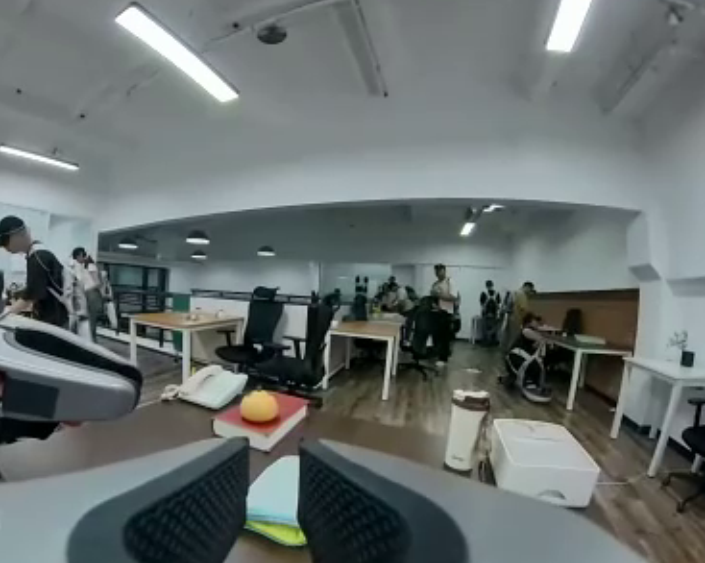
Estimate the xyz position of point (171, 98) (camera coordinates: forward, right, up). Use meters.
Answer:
(2.946, -2.183, 2.469)

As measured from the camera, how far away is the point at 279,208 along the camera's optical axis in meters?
3.470

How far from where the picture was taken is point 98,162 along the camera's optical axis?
3934 mm

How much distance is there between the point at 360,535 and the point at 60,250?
6537 mm

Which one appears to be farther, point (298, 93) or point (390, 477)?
point (298, 93)

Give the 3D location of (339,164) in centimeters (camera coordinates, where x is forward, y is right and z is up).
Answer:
(327.1, -11.6, 135.1)

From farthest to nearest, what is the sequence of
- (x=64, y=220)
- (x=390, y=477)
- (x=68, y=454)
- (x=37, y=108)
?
(x=64, y=220) → (x=37, y=108) → (x=68, y=454) → (x=390, y=477)

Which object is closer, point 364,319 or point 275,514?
point 275,514

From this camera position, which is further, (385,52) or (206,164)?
(206,164)

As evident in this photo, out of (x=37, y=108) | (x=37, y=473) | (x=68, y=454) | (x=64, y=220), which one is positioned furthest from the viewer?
(x=64, y=220)

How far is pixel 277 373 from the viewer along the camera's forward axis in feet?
8.273

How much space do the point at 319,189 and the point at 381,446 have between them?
3.047 m

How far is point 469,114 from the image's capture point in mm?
2964

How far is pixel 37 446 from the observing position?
336mm

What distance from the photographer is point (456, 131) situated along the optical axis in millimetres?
3001

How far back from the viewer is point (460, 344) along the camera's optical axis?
618.4 centimetres

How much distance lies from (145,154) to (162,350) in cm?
341.9

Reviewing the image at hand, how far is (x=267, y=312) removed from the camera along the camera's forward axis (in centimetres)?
314.2

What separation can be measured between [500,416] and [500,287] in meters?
3.408

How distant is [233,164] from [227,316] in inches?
81.58

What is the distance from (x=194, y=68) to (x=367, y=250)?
15.168ft

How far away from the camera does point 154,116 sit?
320.2 centimetres

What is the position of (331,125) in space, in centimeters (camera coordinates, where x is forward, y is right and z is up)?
(327.8, -18.2, 185.4)
